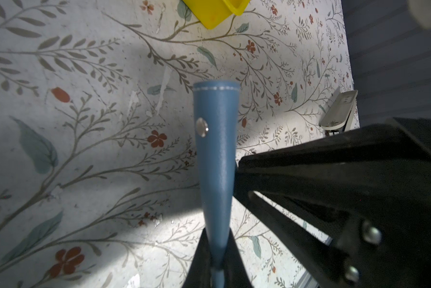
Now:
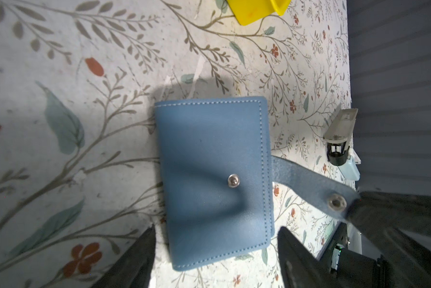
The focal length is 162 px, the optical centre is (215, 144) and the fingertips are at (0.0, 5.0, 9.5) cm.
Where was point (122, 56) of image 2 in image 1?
[86, 81]
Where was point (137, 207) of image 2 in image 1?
[114, 213]
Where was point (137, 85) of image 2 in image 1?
[103, 104]
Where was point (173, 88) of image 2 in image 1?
[139, 101]
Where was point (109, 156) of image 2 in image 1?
[82, 171]
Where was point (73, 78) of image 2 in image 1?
[42, 108]
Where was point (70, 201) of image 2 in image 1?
[50, 213]
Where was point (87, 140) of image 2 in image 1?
[60, 159]
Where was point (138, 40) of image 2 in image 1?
[100, 63]
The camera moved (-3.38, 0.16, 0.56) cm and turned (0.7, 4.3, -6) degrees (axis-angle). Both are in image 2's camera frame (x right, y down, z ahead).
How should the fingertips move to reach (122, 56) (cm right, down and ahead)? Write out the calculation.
Same point in image 1: (86, 81)
Lens distortion: small
Without the rotation = (86, 81) rotated by (-0.7, -4.3, 6) degrees = (74, 65)
Parallax in x = 74 − 122 = -48 px
Pixels from centre = 74 − 215 = -141 px
Depth = (focal length × move right − pixels from centre × move ahead) ÷ parallax = (162 × (-3.38) − (-141) × 0.56) ÷ (-48) = (-547.56 − (-78.96)) ÷ (-48) = -468.6 ÷ (-48) = 9.8 cm
Right of the camera ≈ -5.6 cm
Down from the camera ≈ -4.9 cm
From the fingertips = (right, down, depth) − fingertips = (-5.6, -4.9, 9.8) − (0.0, 5.0, 9.5) = (-5.6, -9.9, 0.3) cm
Between the fingers? no
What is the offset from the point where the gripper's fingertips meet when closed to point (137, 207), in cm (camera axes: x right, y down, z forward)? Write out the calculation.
Same point in image 1: (114, 213)
Lens distortion: small
Without the rotation = (114, 213) rotated by (-0.7, -4.3, 6) degrees = (88, 207)
Parallax in x = 88 − 137 = -49 px
Pixels from centre = 88 − 215 = -127 px
Depth = (focal length × move right − pixels from centre × move ahead) ÷ parallax = (162 × (-3.38) − (-127) × 0.56) ÷ (-49) = (-547.56 − (-71.12)) ÷ (-49) = -476.44 ÷ (-49) = 9.7 cm
Right of the camera ≈ -4.7 cm
Down from the camera ≈ 3.6 cm
From the fingertips = (right, down, depth) − fingertips = (-4.7, 3.6, 9.7) − (0.0, 5.0, 9.5) = (-4.7, -1.4, 0.2) cm
Between the fingers? maybe
